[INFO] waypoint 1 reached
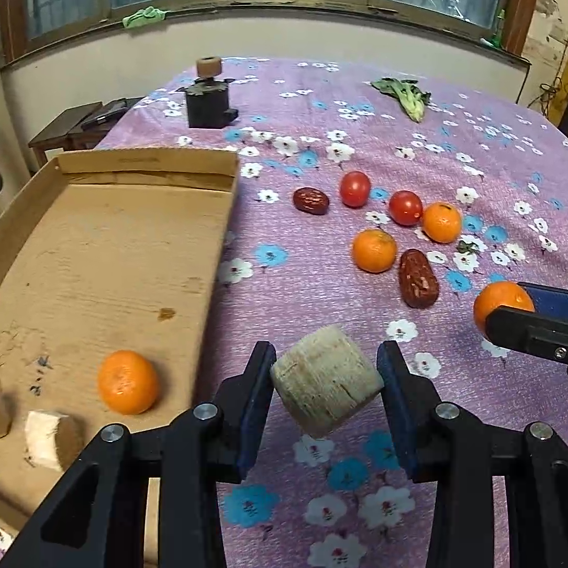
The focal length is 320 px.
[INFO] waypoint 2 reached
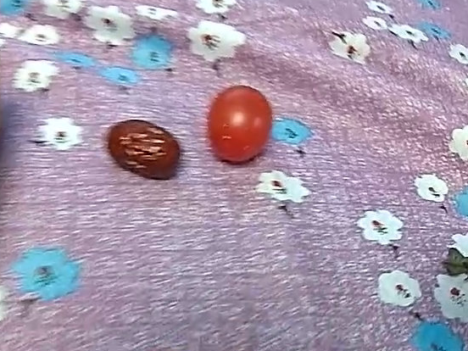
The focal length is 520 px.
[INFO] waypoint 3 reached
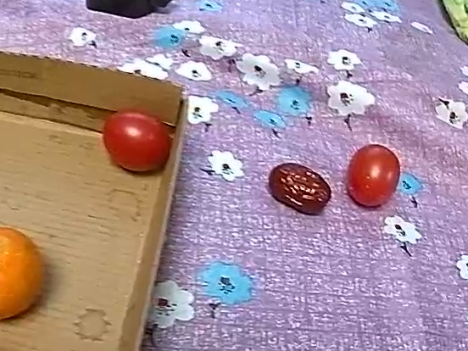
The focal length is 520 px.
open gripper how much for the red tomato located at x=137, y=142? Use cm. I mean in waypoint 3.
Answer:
The true width of the red tomato located at x=137, y=142 is 3.4 cm.
